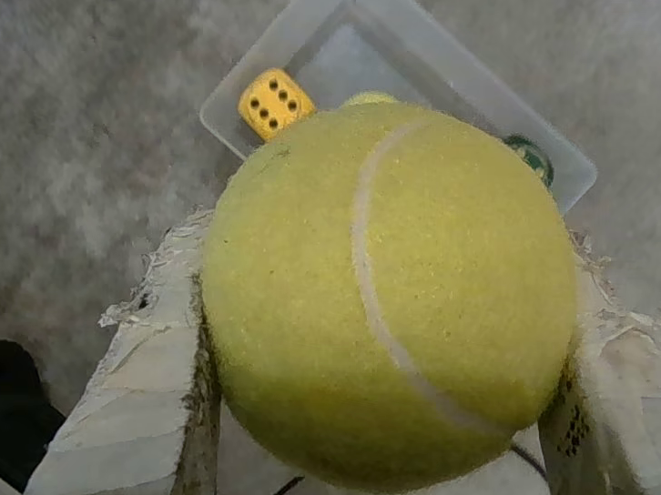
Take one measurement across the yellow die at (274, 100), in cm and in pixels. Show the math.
Actual size ≈ 5.2 cm
Endpoints: (245, 120), (298, 85)
Size in the image = √((298 − 245)² + (120 − 85)²) = 64 px
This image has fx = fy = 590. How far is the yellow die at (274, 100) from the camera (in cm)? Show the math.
Depth = focal length × actual size ÷ size in the image = 590 × 5.2 ÷ 64 = 47.9 cm
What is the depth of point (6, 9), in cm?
53.4
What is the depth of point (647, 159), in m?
0.521
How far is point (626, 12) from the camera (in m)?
0.509
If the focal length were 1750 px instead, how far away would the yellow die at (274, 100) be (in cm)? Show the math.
Depth = focal length × actual size ÷ size in the image = 1750 × 5.2 ÷ 64 = 142.2 cm
